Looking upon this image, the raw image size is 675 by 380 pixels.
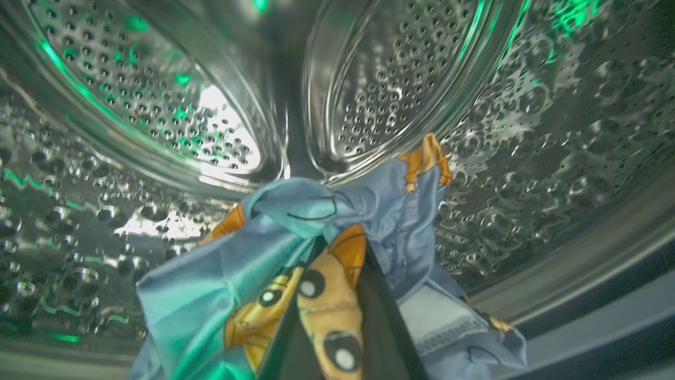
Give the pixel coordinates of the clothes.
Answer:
[211,285]

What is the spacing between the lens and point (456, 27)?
239 millimetres
